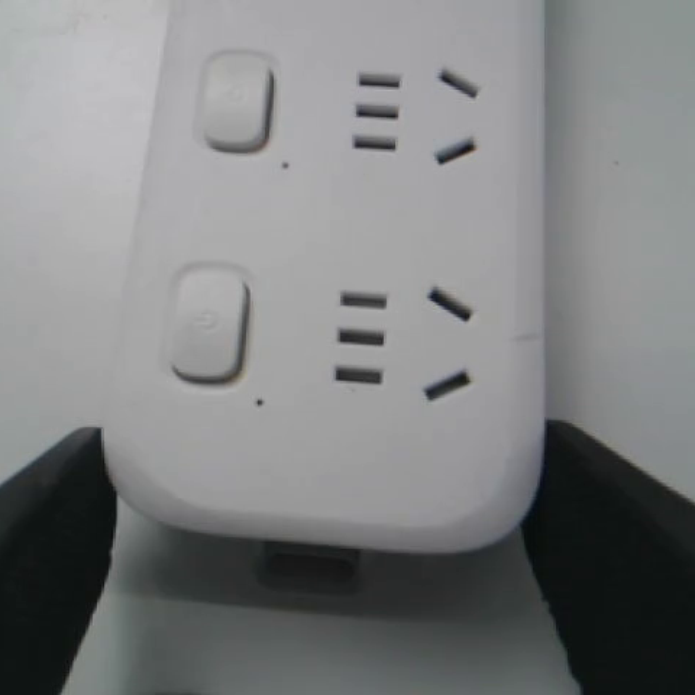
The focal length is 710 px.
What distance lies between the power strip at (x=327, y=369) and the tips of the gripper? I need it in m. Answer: 0.027
